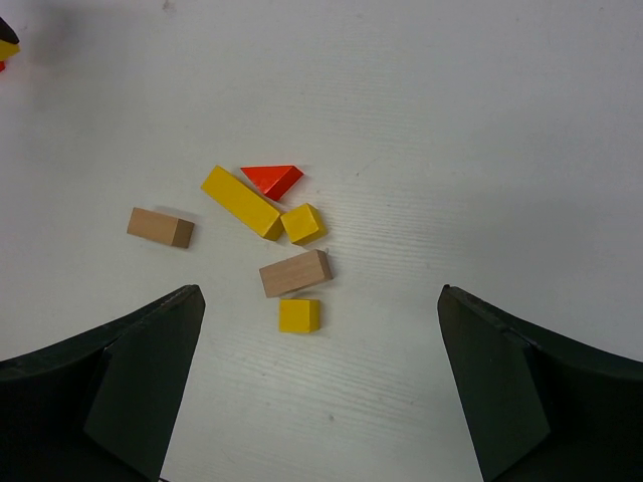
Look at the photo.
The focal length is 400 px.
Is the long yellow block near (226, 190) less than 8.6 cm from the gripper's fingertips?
no
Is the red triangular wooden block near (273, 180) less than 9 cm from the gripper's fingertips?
no
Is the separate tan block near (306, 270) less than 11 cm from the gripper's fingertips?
no
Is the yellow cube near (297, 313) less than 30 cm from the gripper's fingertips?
yes
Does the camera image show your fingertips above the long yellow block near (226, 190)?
no
